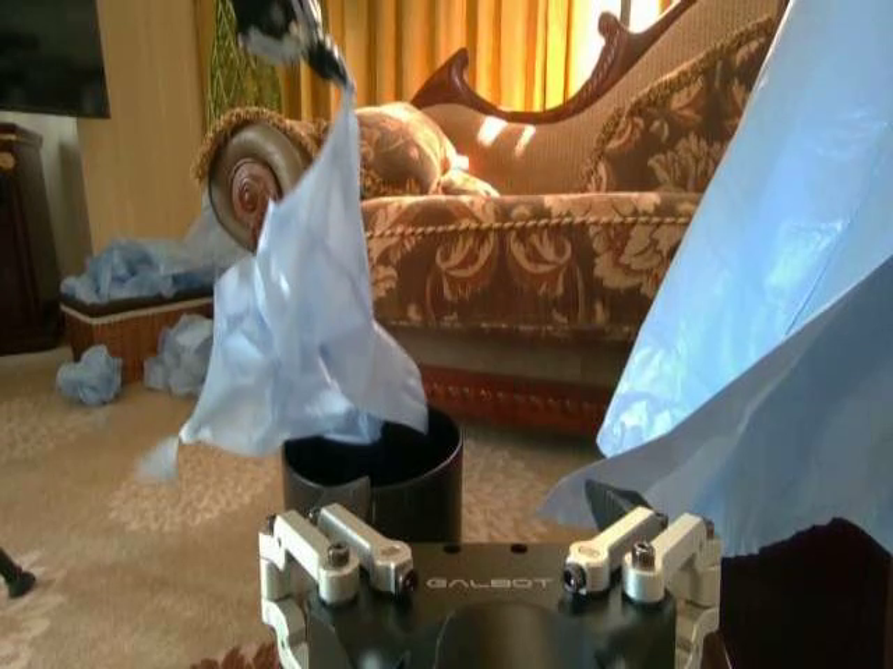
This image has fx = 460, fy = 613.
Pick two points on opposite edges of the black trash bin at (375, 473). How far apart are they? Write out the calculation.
Physical span ~ 19.5 cm
Opposite edges: (283, 472), (460, 475)
Span in pixels = sqrt((460 - 283)**2 + (475 - 472)**2) = 177 px
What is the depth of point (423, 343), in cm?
109.9
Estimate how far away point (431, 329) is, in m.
1.08
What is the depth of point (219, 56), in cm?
215.8
